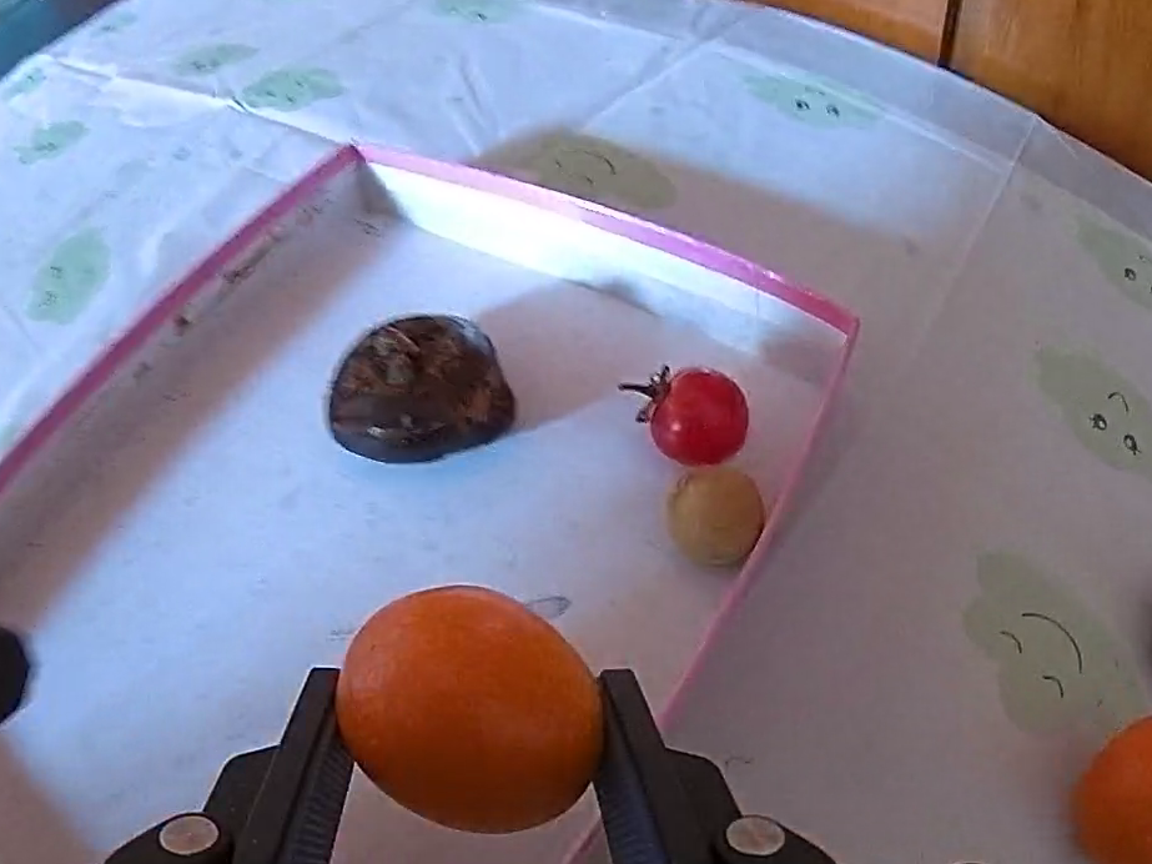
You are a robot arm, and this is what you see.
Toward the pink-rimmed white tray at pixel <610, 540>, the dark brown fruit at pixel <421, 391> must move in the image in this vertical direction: down.
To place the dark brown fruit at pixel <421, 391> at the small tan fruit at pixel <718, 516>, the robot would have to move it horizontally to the right in the image.
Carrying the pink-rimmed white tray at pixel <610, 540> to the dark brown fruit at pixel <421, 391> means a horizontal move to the left in the frame.
